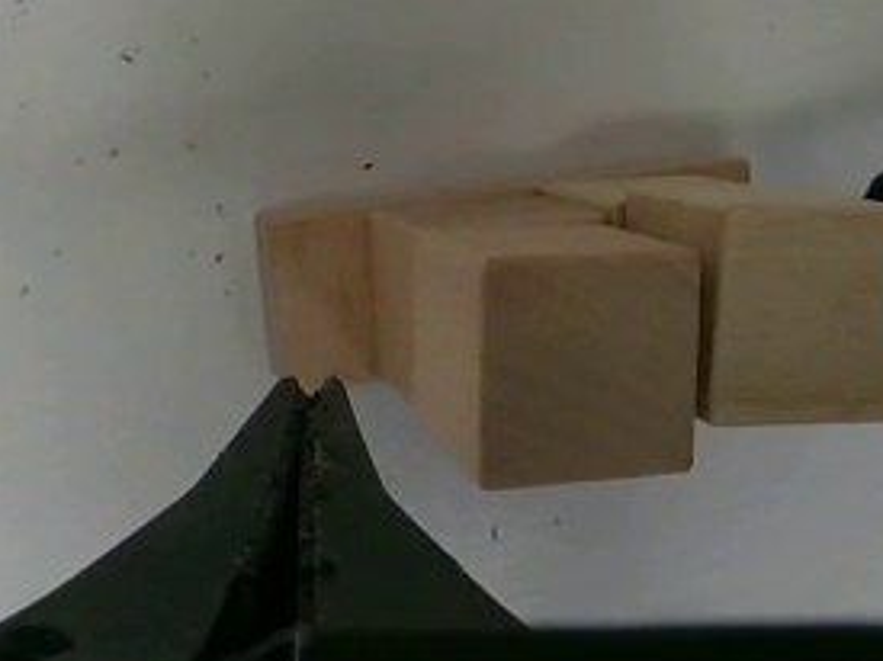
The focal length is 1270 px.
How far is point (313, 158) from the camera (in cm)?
22.3
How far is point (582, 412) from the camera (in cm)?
16.0
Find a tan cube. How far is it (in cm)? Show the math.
Position in the image: (807, 277)
Edges: (751, 422), (774, 192)
Span in pixels = sqrt((774 - 751)**2 + (422 - 192)**2) = 231 px
Physical span ~ 3.1 cm
Depth = focal length * physical span / span in pixels = 1270 * 3.1 / 231 = 17.0 cm
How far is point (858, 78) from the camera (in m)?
0.248
